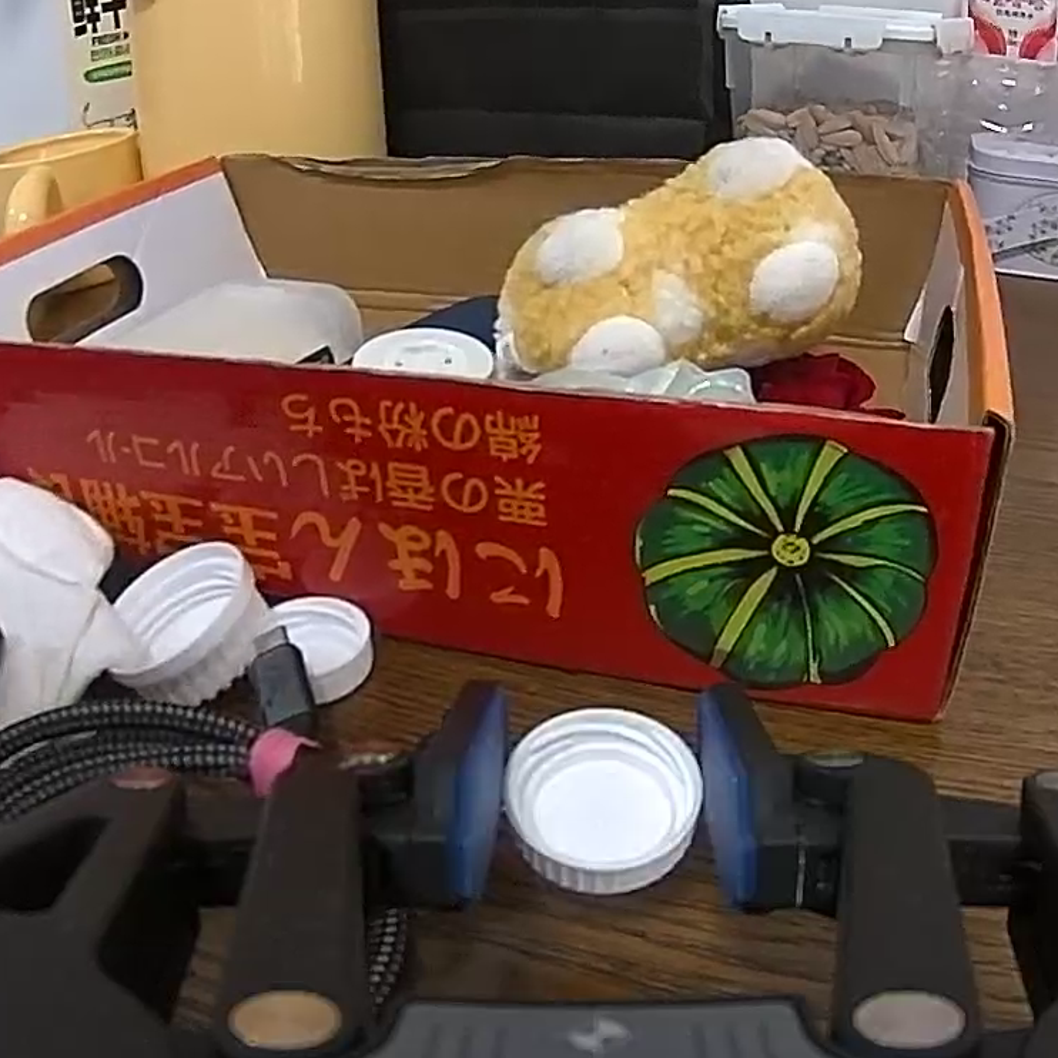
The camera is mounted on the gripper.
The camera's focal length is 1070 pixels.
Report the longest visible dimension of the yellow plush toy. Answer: 0.092 m
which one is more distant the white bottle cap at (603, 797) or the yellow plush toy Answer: the yellow plush toy
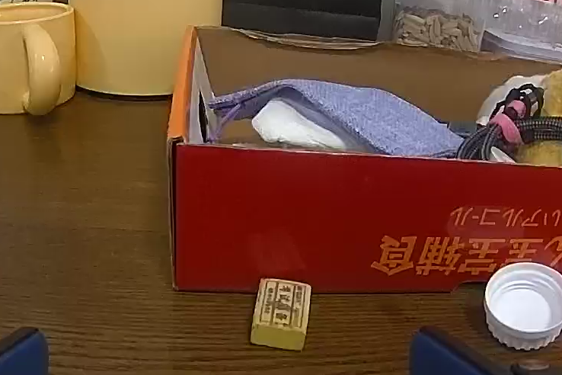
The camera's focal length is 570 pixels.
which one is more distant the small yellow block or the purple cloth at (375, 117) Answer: the purple cloth
